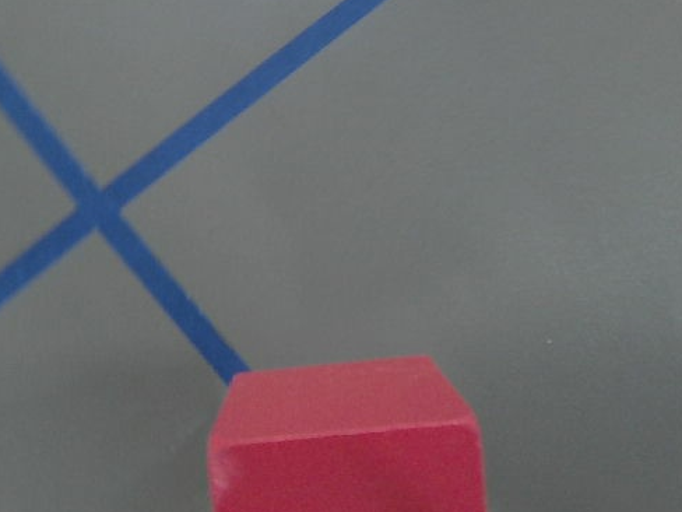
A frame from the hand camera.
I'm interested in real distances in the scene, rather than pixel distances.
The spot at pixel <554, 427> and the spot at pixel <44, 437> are 186 millimetres apart.
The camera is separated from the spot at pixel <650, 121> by 266 millimetres.
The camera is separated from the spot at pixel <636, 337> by 258 millimetres.
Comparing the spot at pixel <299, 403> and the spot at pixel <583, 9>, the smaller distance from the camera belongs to the spot at pixel <299, 403>.
